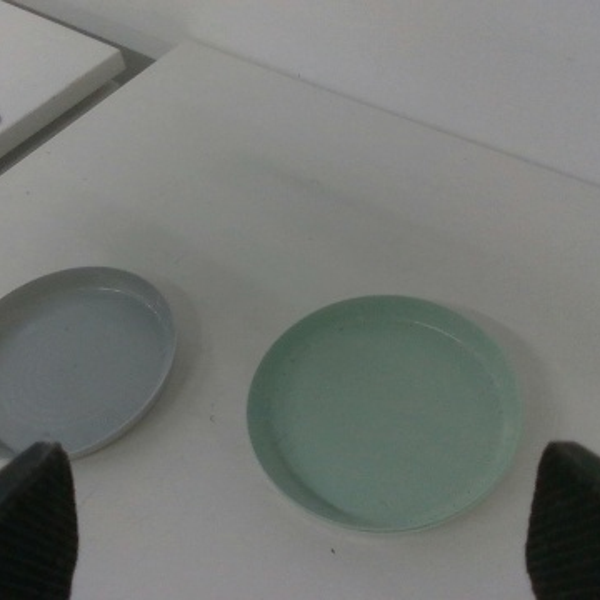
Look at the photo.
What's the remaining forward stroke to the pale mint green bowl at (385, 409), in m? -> 0.368 m
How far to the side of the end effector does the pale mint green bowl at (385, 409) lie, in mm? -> Right by 77 mm
